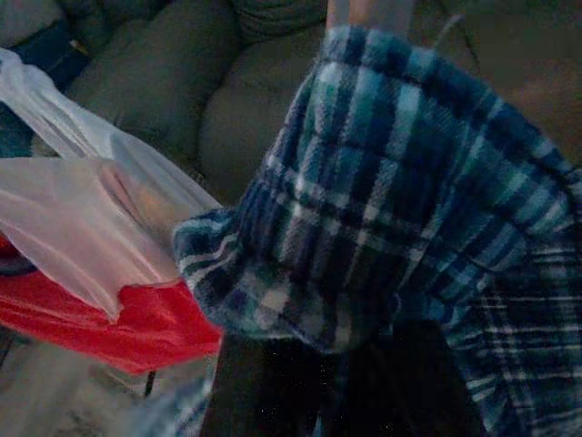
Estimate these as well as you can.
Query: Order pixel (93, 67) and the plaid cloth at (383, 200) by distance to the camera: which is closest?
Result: the plaid cloth at (383, 200)
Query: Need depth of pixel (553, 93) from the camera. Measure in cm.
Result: 57.9 centimeters
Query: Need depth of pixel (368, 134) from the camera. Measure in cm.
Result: 6.0 centimeters
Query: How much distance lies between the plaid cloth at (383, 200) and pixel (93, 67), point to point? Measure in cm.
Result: 104.2 centimeters
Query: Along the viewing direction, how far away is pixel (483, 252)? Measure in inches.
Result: 3.0 inches
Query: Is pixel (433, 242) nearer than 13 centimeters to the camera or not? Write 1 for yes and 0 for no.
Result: 1
